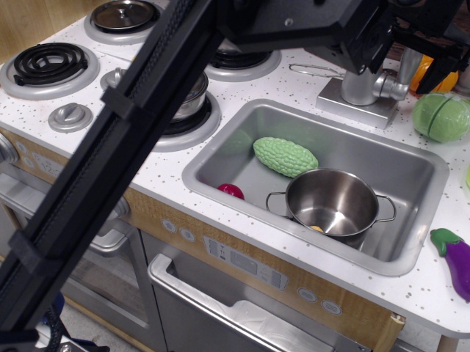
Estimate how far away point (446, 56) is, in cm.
42.9
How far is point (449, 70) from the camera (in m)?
0.433
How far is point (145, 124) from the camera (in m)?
0.187
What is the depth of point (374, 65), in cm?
46.4
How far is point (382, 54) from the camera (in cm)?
45.2
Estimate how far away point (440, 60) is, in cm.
43.4
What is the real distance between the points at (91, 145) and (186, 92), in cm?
4.6
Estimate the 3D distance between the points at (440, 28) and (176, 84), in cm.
32.9
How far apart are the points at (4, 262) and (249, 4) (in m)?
0.154
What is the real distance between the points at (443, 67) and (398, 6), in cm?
7.4
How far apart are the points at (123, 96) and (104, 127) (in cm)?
1.5
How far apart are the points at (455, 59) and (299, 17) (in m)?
0.310
